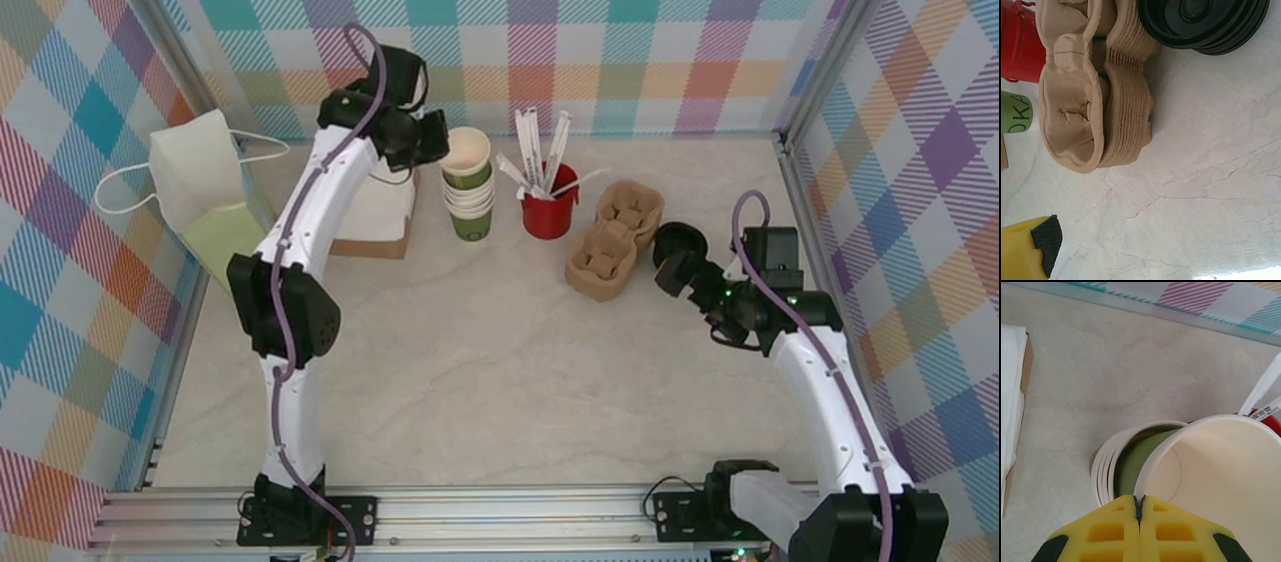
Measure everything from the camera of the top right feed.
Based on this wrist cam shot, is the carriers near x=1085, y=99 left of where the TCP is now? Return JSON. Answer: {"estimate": true}
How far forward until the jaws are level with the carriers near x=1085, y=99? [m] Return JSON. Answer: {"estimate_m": 0.182}
